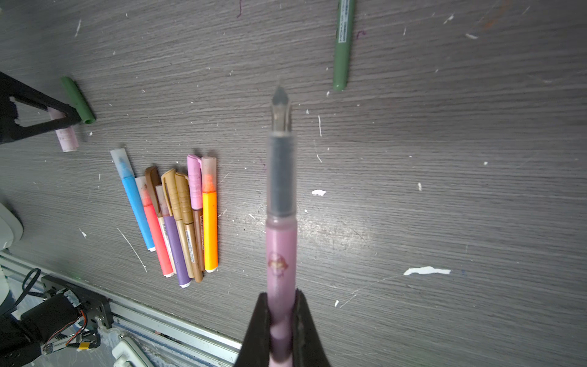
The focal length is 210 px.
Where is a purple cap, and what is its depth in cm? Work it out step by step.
Position in the image: (194, 162)
Endpoints: (194, 154), (195, 209)
Size in pixels = sqrt((195 - 194)^2 + (209 - 154)^2) = 55 px
Physical size ≈ 5.9 cm
Depth = focal length * physical size / size in pixels = 210 * 5.9 / 55 = 22.5 cm
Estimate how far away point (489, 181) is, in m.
0.149
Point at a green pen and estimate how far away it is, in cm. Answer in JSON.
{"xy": [343, 27], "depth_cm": 14.6}
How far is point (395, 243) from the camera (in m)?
0.182
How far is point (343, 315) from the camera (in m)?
0.218
